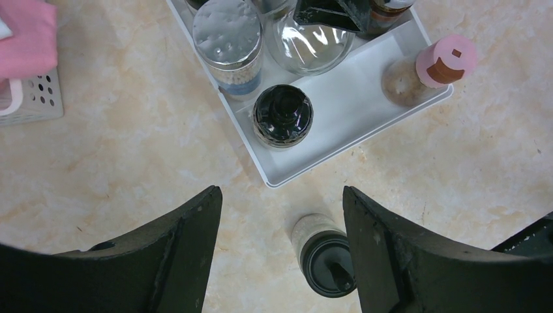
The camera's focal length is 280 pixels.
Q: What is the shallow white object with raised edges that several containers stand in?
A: a white tray
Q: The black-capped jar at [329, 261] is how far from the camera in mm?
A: 275 mm
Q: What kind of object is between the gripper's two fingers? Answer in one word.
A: jar
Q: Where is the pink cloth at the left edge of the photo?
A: in the white perforated basket
